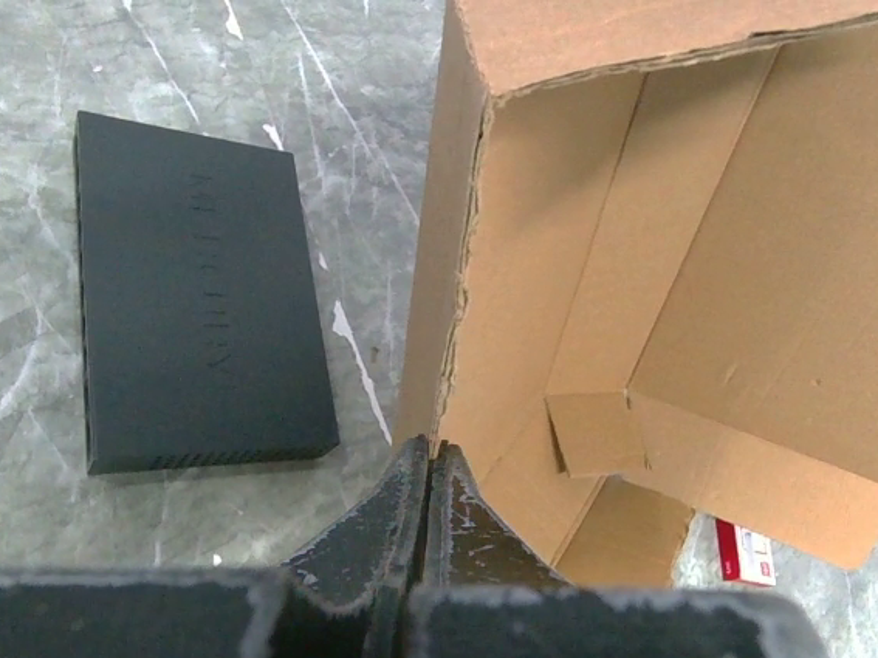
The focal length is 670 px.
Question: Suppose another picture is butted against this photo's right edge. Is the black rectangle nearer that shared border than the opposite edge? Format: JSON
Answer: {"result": "no"}

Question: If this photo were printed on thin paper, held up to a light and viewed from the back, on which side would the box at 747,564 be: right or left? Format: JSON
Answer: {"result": "left"}

